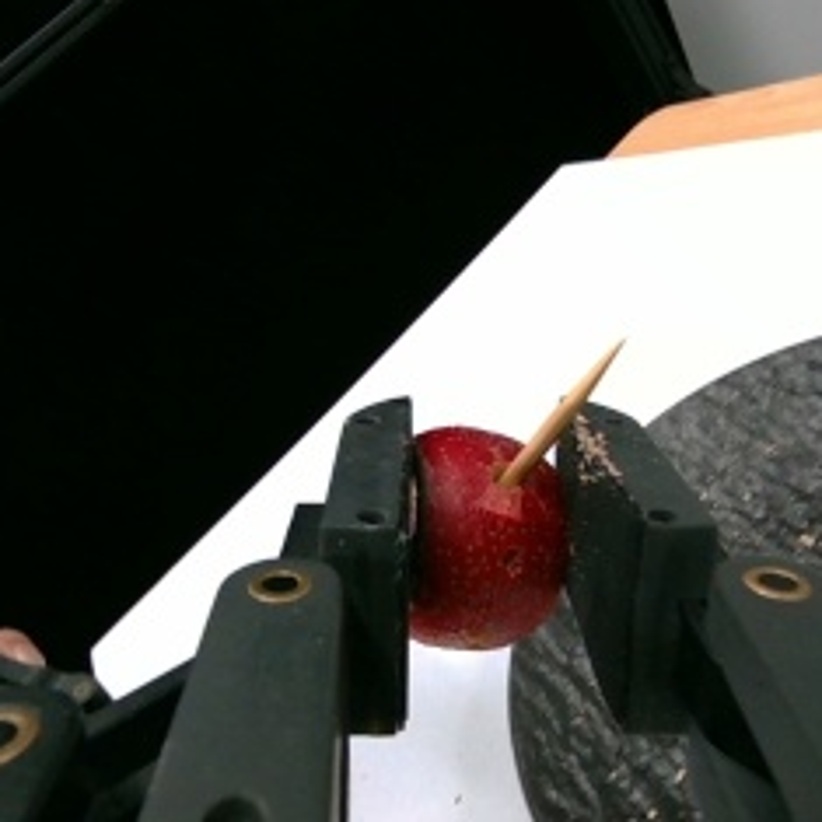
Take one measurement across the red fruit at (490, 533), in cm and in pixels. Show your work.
Actual size ≈ 2.6 cm
Edge pixels: (486, 649), (495, 436)
Size in pixels = √((495 - 486)² + (649 - 436)²) = 213 px
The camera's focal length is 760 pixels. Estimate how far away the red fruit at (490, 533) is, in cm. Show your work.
Distance = focal length · actual size / size in pixels = 760 · 2.6 / 213 = 9.3 cm
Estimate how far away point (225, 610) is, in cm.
6.3
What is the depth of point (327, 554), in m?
0.072
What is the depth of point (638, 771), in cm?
21.1
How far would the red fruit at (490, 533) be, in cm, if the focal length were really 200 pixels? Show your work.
Distance = focal length · actual size / size in pixels = 200 · 2.6 / 213 = 2.4 cm
